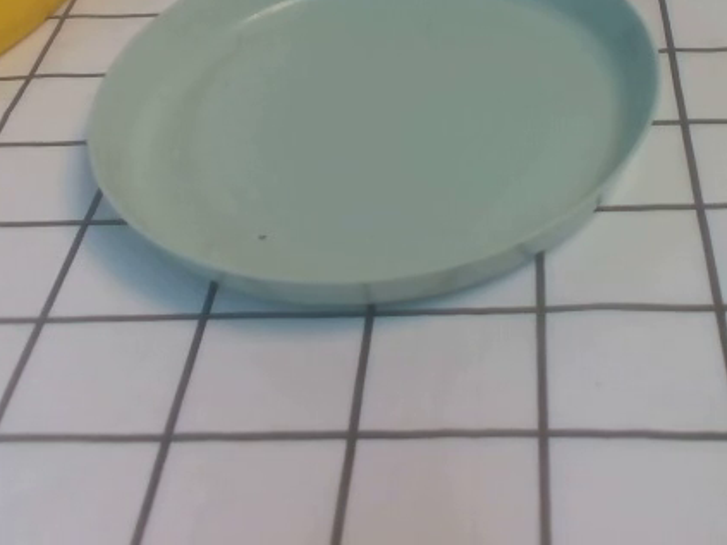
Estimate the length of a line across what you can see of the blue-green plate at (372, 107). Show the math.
True span ≈ 18.7 cm
Edges: (89, 160), (657, 78)
Span in pixels = √((657 - 89)² + (160 - 78)²) = 574 px
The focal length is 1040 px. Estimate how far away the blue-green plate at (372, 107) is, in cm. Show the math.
Distance = focal length × true span / span in pixels = 1040 × 18.7 / 574 = 33.9 cm
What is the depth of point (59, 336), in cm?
30.6
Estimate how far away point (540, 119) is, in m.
0.353
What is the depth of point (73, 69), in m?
0.406
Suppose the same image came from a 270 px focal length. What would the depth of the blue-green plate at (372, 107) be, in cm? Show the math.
Distance = focal length × true span / span in pixels = 270 × 18.7 / 574 = 8.8 cm
